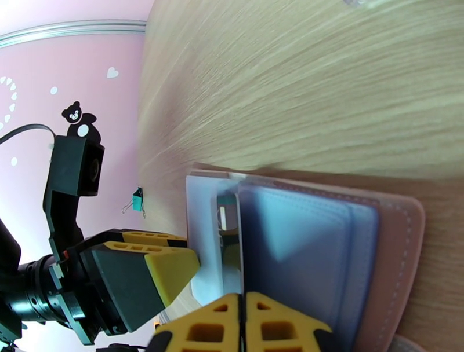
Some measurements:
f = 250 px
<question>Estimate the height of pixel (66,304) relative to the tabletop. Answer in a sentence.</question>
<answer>It's 0.108 metres up.</answer>
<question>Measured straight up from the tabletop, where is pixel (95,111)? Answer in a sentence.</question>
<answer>Its height is 0.114 metres.</answer>
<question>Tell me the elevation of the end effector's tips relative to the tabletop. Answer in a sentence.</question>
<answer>I'd estimate 0.018 metres.</answer>
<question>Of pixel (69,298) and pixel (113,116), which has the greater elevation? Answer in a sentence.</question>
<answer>It's pixel (69,298).</answer>
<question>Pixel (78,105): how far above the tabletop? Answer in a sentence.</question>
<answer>Its height is 0.164 metres.</answer>
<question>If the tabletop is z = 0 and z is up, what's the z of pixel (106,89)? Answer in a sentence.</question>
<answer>It's 0.088 metres up.</answer>
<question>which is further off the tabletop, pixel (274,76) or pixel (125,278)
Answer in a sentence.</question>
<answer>It's pixel (125,278).</answer>
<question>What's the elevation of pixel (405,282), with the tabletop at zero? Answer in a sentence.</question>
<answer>Its height is 0.000 metres.</answer>
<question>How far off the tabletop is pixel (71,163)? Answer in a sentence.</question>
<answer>It's 0.094 metres up.</answer>
